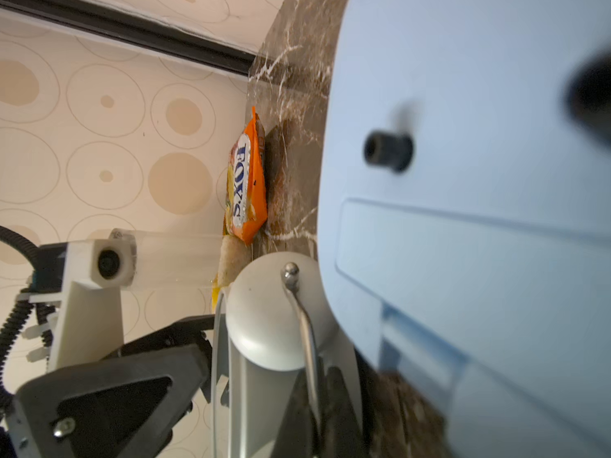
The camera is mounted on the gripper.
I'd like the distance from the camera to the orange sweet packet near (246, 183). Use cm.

around 30.0cm

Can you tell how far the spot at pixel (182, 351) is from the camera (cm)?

around 13.9cm

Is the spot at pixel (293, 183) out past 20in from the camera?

nope

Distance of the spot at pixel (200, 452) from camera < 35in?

yep

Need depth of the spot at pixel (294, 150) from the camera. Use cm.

around 22.3cm

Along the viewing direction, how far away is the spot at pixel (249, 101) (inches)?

around 17.3in

